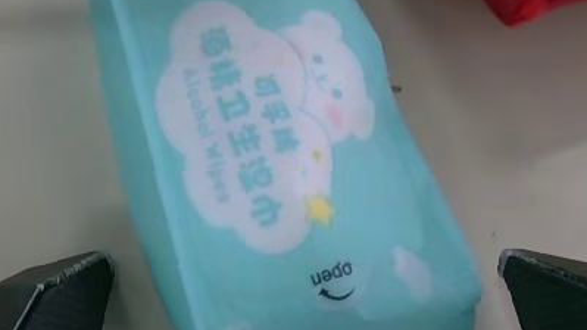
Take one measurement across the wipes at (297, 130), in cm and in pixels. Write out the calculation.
Actual size ≈ 4.7 cm
Endpoints: (129, 195), (393, 94)
Size in pixels = √((393 − 129)² + (195 − 94)²) = 283 px
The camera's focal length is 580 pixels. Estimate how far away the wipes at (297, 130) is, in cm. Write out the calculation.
Distance = focal length × actual size / size in pixels = 580 × 4.7 / 283 = 9.6 cm
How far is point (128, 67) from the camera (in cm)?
9.3
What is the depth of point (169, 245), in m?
0.085
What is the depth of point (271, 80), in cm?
9.2
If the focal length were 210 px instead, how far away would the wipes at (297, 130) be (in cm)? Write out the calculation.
Distance = focal length × actual size / size in pixels = 210 × 4.7 / 283 = 3.5 cm
